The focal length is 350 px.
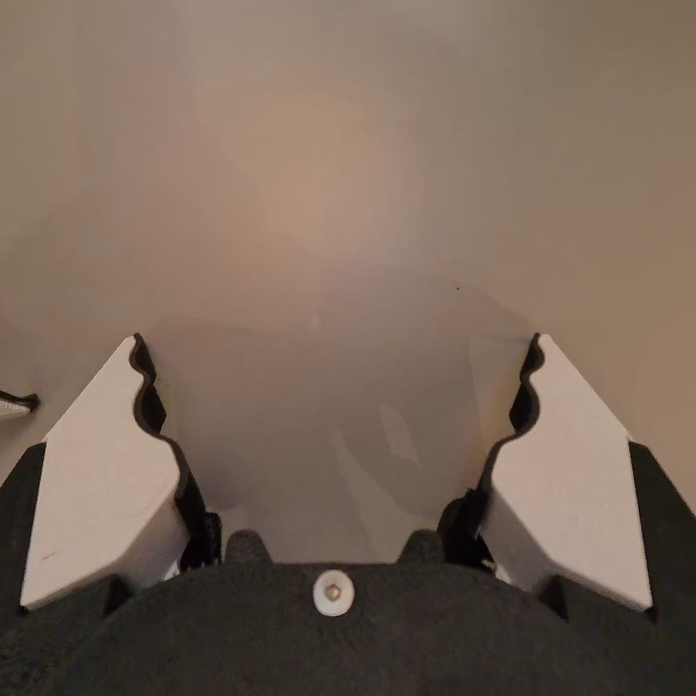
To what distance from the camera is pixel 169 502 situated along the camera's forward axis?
0.063 meters

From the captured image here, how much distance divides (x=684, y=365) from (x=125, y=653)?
0.193m

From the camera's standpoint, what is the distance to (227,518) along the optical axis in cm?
12.9

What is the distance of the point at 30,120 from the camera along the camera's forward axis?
154 mm

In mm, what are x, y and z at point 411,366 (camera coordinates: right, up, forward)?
(25, -8, 140)

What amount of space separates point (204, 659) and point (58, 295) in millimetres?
155

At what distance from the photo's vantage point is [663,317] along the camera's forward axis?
14.6 centimetres

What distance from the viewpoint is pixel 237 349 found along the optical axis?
14.0cm

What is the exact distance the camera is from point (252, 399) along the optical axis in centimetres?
13.6

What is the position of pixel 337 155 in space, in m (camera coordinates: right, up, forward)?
(-0.005, 0.085, 0.155)

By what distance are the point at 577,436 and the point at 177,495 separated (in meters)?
0.087

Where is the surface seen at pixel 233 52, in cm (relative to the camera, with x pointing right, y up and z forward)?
(-5.4, 13.7, 16.2)

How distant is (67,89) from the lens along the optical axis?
6.18 inches

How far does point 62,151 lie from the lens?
0.152 metres

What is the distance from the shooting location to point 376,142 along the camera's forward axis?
0.514ft

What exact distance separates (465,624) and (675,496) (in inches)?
2.09

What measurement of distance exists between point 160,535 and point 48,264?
0.141 metres

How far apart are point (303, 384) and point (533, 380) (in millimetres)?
80
